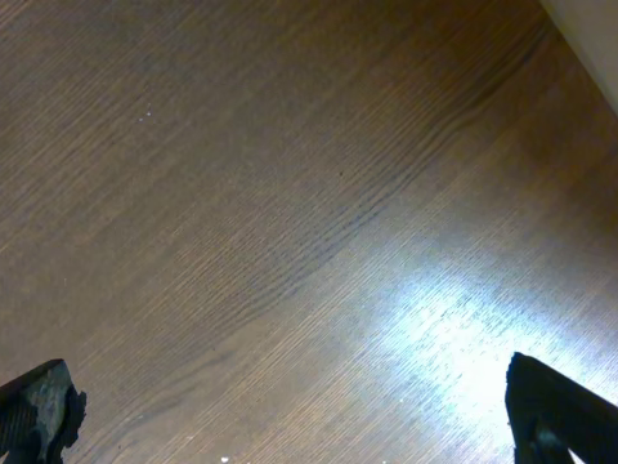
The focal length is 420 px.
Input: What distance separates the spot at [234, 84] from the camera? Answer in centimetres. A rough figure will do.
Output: 30
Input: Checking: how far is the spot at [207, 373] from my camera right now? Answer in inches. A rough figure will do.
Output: 12
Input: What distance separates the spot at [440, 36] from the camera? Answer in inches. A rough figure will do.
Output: 13
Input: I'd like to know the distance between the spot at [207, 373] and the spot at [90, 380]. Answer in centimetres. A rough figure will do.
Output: 9
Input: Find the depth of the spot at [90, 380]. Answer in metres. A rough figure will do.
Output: 0.30
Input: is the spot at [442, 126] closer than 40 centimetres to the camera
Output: Yes
